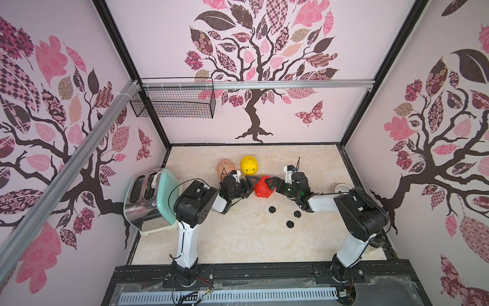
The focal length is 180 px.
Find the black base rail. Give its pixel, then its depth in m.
(298, 275), 0.764 m
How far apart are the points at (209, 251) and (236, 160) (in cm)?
54.1
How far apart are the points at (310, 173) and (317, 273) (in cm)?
52.6
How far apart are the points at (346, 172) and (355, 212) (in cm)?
66.1
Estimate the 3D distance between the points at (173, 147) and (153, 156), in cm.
16.2
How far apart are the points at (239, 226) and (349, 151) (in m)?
0.88
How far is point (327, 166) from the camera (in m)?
1.12
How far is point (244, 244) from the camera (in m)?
0.83
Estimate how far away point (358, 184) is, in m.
1.09
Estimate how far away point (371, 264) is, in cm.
78.8
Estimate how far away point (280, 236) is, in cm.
86.1
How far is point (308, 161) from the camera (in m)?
1.15
